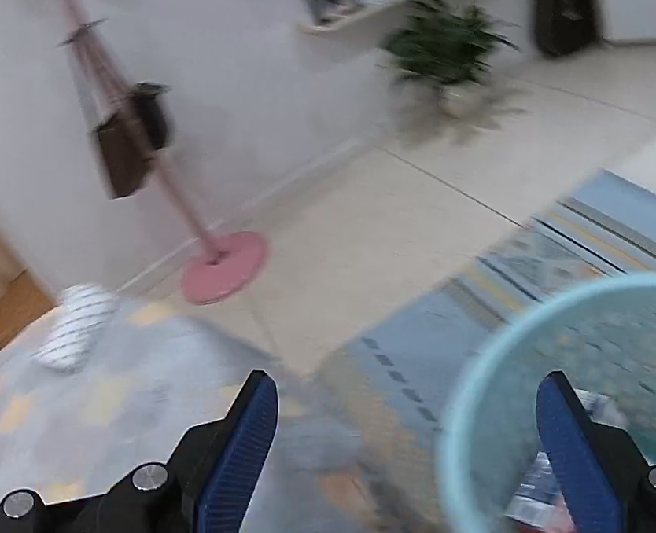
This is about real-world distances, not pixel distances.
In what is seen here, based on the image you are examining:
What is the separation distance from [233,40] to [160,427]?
166.1 centimetres

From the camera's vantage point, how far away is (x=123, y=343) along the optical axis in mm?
374

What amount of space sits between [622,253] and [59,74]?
1.765 meters

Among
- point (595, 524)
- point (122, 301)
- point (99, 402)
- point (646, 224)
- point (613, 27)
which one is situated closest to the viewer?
point (595, 524)

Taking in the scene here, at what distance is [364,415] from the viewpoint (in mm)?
639

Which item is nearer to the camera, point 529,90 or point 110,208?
point 110,208

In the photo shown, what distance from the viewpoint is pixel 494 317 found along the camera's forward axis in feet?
2.190

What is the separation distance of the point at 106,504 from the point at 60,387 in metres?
0.368

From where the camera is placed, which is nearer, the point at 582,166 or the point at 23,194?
the point at 582,166

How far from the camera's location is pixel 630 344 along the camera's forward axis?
0.343 metres

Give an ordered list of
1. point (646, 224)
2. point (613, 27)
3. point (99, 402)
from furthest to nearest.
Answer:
point (613, 27), point (646, 224), point (99, 402)

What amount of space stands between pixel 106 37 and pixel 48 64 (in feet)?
0.770

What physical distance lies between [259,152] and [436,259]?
0.887 metres

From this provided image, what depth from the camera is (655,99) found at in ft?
5.070

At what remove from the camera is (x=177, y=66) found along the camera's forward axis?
5.285ft

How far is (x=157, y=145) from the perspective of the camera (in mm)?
1476

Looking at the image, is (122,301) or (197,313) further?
(197,313)

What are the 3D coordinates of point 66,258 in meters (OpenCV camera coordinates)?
(-1.072, -0.031, 1.764)

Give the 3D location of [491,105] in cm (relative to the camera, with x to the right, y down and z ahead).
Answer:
(69.7, -71.1, 195.3)

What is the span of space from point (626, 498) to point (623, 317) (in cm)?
32.6

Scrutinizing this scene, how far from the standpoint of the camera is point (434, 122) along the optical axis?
6.598 feet

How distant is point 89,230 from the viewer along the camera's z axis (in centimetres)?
175.5

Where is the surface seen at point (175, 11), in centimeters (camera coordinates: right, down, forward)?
(-58.0, -89.8, 150.8)
